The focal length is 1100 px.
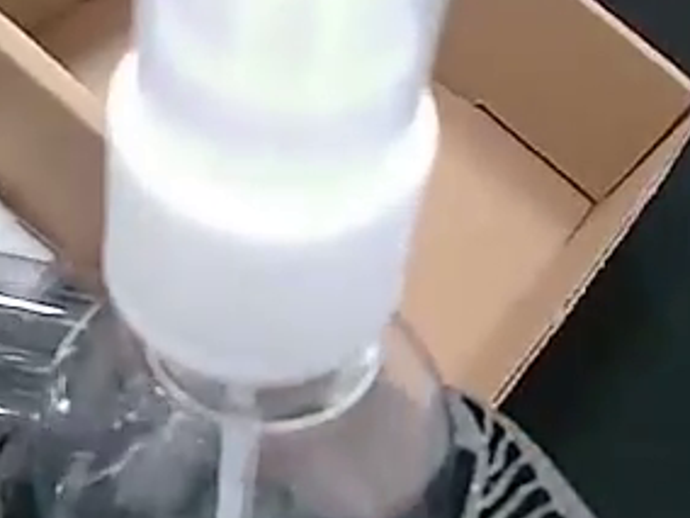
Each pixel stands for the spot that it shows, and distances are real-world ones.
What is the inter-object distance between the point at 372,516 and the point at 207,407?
2.2cm

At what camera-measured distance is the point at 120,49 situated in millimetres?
305

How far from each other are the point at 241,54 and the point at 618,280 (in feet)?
0.887

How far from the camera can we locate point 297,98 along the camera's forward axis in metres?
0.072

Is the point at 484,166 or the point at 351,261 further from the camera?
the point at 484,166

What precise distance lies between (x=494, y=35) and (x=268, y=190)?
277 mm

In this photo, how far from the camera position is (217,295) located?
0.082m

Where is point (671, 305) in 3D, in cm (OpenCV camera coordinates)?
(9.5, 1.4, 32.7)

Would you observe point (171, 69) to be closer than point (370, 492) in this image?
Yes

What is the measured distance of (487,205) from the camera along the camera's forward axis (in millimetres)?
322

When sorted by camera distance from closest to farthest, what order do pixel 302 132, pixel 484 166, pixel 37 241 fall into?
pixel 302 132
pixel 37 241
pixel 484 166

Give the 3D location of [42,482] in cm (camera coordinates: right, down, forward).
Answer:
(-3.1, 2.3, 11.1)

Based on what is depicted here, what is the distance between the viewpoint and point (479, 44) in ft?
1.134

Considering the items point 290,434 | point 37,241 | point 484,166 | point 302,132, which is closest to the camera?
point 302,132

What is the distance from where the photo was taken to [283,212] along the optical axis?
7.7 cm

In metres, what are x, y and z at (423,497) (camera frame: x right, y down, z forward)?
(0.008, 0.024, 0.111)

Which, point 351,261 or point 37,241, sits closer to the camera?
point 351,261

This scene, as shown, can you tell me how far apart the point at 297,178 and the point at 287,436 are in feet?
0.098

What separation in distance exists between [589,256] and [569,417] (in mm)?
48

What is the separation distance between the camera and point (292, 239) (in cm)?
7.9

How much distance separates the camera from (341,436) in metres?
0.100

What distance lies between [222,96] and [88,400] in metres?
0.045

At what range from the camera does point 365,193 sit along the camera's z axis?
0.079 metres
